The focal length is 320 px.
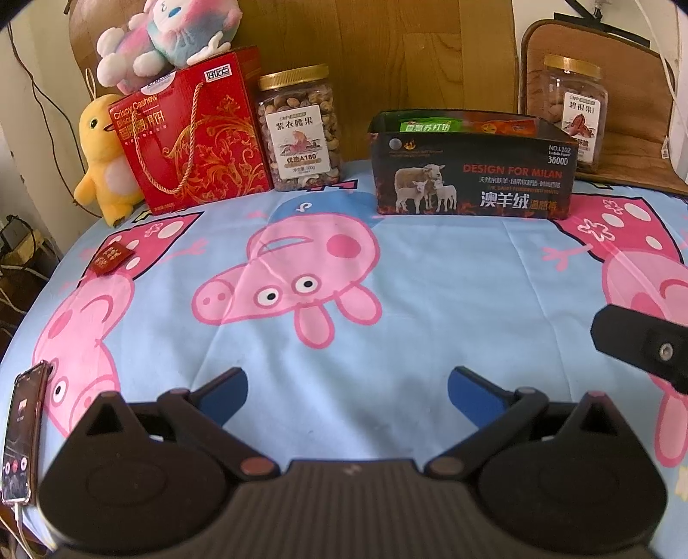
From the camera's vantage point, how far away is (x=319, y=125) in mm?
329

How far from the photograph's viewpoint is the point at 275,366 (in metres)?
0.197

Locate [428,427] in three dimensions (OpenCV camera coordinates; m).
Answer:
(0.041, 0.070, 0.157)

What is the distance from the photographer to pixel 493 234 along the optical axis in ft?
0.861

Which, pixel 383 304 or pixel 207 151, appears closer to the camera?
pixel 383 304

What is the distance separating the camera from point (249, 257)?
285mm

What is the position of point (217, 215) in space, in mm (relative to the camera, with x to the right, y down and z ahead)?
(-165, -98, 361)

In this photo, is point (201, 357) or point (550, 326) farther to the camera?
point (201, 357)

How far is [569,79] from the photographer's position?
273mm

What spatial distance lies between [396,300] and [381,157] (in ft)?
0.442

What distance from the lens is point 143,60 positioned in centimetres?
25.6

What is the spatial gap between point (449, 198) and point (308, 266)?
5.72 inches

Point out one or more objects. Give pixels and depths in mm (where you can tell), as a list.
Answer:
- wooden headboard (387, 47): 359 mm
- phone (21, 434)
- small red packet (111, 257): 329 mm
- cartoon-pig bedsheet (430, 275): 236 mm

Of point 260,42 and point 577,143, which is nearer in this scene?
point 577,143

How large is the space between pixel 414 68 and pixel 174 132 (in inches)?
13.71

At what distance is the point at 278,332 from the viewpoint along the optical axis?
0.217 meters

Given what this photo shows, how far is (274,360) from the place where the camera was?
200 millimetres

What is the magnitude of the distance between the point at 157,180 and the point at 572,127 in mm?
578
